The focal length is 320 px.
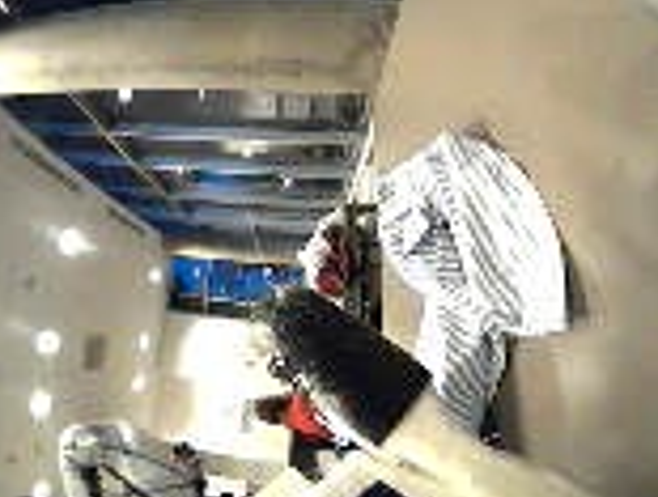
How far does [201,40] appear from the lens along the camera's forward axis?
55.11 inches

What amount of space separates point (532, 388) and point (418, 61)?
0.55m

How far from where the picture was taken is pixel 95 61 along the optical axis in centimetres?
142.0

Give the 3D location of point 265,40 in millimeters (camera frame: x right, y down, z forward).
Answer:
(-331, -1084, 1428)

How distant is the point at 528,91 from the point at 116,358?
6.39 metres

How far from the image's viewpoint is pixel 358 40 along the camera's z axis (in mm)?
1466

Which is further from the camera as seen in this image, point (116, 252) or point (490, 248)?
point (116, 252)

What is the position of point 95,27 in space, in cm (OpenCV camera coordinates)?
(-143.1, -124.2, 131.0)

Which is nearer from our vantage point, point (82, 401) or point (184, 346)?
point (82, 401)

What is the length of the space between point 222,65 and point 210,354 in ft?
20.27

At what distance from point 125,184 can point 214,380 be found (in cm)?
412.4

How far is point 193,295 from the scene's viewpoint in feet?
23.50

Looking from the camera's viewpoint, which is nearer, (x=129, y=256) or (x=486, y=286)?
(x=486, y=286)

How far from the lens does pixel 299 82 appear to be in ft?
5.49

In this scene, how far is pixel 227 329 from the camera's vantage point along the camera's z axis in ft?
21.95

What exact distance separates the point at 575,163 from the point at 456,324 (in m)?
0.19

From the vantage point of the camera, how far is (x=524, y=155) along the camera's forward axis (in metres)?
0.27

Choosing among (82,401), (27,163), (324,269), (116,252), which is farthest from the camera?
(116,252)

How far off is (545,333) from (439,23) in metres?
0.45

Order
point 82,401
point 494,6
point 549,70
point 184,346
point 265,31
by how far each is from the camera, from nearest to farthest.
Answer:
point 549,70 → point 494,6 → point 265,31 → point 82,401 → point 184,346

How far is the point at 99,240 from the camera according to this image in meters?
4.45

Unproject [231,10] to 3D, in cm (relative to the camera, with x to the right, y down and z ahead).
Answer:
(-52.9, -126.6, 136.3)

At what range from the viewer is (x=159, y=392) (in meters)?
6.05
